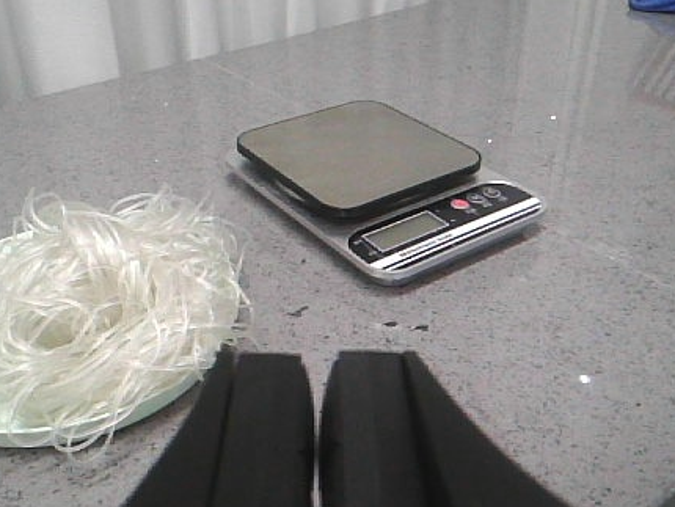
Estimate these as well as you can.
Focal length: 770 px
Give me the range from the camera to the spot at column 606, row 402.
38.7 cm.

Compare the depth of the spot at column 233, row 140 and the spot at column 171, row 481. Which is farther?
The spot at column 233, row 140.

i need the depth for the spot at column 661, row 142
64.2 cm.

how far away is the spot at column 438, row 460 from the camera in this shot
8.4 cm.

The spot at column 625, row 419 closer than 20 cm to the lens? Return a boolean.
False

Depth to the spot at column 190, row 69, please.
81.8 cm.

